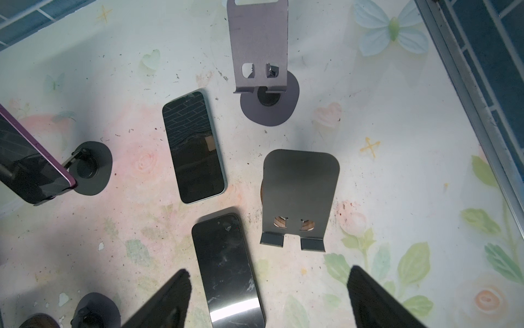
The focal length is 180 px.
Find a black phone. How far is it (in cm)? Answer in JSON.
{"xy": [228, 279], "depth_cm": 24.5}
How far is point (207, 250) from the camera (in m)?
0.25
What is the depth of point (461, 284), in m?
0.21
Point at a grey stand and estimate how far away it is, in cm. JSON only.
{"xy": [301, 174], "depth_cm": 17.0}
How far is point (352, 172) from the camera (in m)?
0.24
